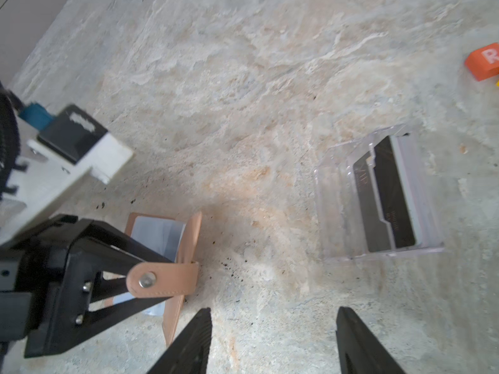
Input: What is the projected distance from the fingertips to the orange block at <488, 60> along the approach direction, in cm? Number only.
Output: 22.4
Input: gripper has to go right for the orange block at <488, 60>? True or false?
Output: True.
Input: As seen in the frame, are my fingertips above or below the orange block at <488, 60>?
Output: Below.
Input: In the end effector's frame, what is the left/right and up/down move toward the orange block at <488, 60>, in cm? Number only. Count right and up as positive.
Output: (24.3, 10.8)
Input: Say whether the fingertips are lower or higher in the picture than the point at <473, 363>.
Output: Higher.
